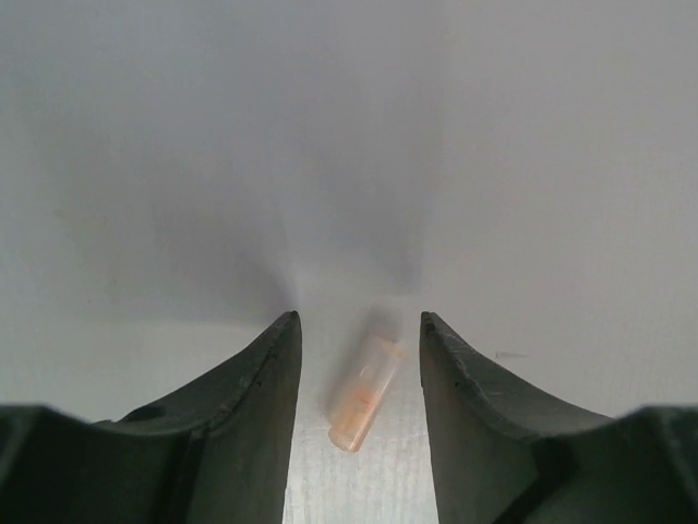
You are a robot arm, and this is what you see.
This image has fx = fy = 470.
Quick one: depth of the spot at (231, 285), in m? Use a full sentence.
Along the camera's viewing axis, the spot at (231, 285) is 0.142 meters out.
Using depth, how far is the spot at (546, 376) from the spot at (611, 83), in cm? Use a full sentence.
A straight line from the spot at (546, 376) to the spot at (611, 83) would be 10.6 centimeters long.
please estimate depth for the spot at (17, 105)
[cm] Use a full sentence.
The depth of the spot at (17, 105) is 11.8 centimeters.
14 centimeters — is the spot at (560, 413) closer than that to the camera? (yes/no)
Yes.
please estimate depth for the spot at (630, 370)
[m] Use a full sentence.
The depth of the spot at (630, 370) is 0.185 meters.
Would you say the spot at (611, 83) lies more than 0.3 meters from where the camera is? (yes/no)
No.
